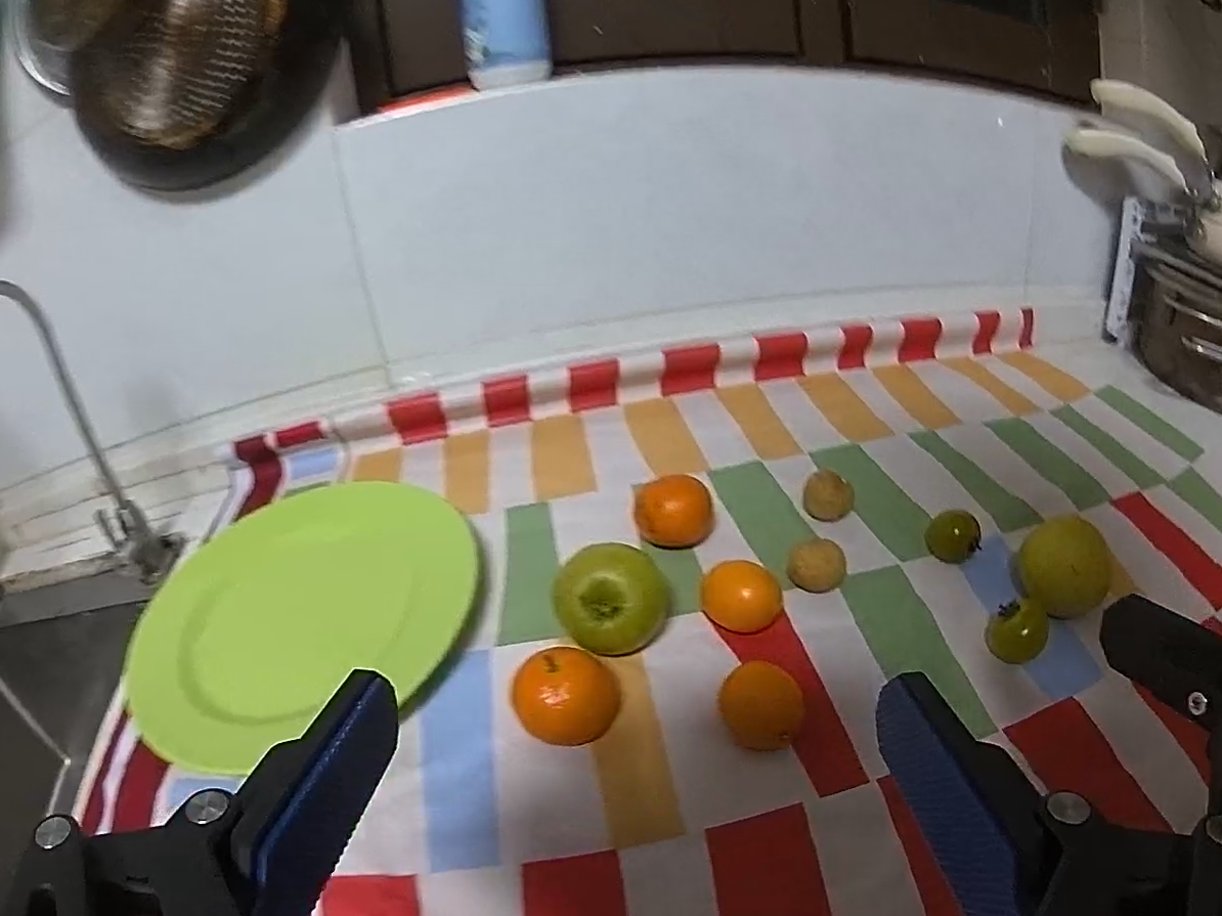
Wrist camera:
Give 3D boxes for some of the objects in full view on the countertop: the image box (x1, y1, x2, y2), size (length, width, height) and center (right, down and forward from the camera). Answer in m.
- orange fruit: [717, 660, 804, 750]; [0.029, 0.028, 0.026]; [0.057, 0.096, 0.221] m
- orange fruit: [511, 646, 621, 746]; [0.039, 0.029, 0.034]; [-0.017, 0.096, 0.231] m
- green cherry tomato: [986, 599, 1049, 664]; [0.029, 0.017, 0.024]; [0.177, 0.077, 0.228] m
- orange fruit: [701, 560, 782, 634]; [0.034, 0.021, 0.027]; [0.059, 0.066, 0.270] m
- small brown longan: [787, 537, 846, 593]; [0.029, 0.016, 0.021]; [0.098, 0.054, 0.287] m

